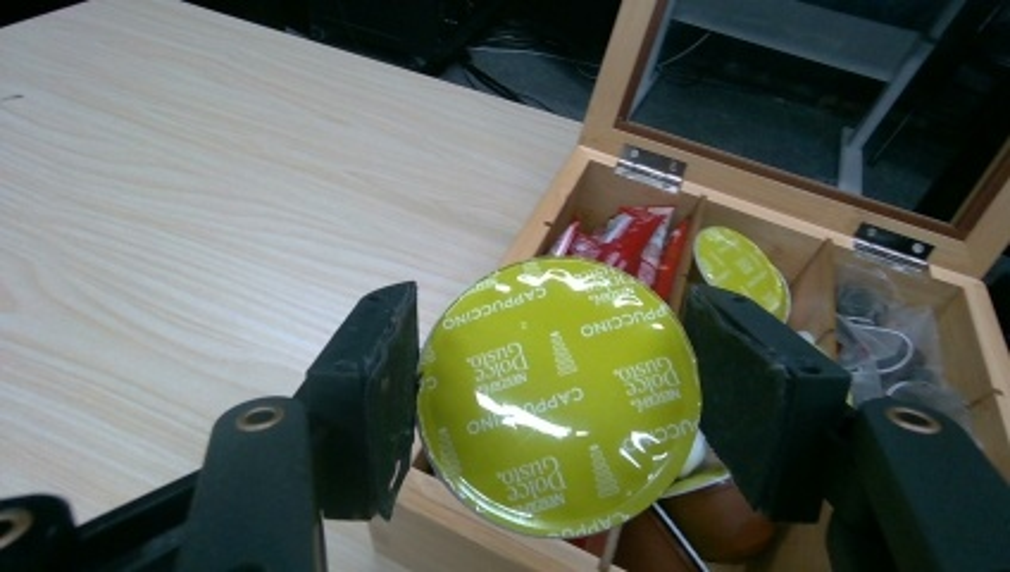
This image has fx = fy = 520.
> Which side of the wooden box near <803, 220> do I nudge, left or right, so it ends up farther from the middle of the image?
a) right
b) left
b) left
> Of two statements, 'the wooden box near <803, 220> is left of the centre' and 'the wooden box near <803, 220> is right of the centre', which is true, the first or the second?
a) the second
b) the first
a) the second
